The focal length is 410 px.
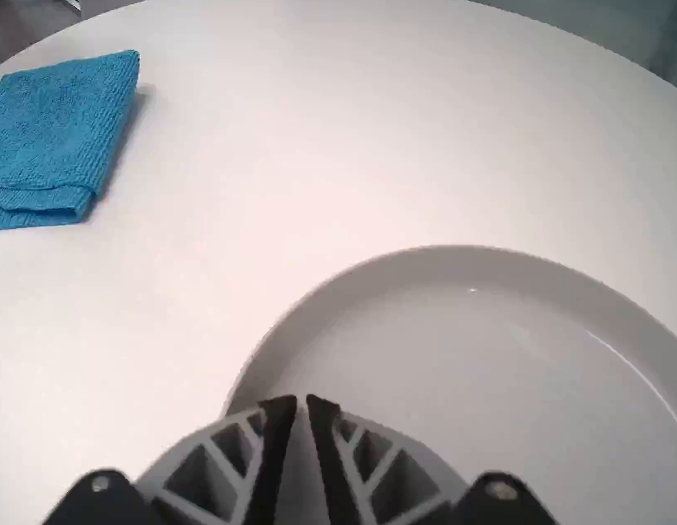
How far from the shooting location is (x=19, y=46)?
7.324 feet

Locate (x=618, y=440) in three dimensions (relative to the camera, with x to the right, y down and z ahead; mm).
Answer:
(105, 64, 136)

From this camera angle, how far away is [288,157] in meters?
0.235

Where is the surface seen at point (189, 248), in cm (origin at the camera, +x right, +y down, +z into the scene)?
(-6.6, -0.7, 17.4)

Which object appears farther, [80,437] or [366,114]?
[366,114]

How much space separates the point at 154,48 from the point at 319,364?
0.336 metres

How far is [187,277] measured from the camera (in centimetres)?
16.3

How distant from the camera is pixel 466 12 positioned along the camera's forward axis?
561 mm

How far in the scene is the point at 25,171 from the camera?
7.10 inches

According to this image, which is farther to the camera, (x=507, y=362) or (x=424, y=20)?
(x=424, y=20)

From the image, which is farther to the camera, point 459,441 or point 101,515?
point 459,441

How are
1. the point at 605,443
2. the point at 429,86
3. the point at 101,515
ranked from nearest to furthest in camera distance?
the point at 101,515
the point at 605,443
the point at 429,86

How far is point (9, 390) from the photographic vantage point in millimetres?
116

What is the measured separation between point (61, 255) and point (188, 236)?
5.6 cm

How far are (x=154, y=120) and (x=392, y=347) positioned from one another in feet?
0.687

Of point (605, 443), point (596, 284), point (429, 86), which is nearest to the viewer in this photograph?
point (605, 443)

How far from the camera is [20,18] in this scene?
2656 millimetres

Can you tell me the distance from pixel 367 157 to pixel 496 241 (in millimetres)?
91

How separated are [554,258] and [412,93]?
7.16 inches

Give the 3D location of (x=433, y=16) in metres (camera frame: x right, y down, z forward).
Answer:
(0.124, -0.314, 0.509)

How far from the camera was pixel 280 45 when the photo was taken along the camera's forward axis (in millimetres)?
362

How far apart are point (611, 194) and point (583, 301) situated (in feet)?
0.470

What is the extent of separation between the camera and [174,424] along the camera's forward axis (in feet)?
0.393
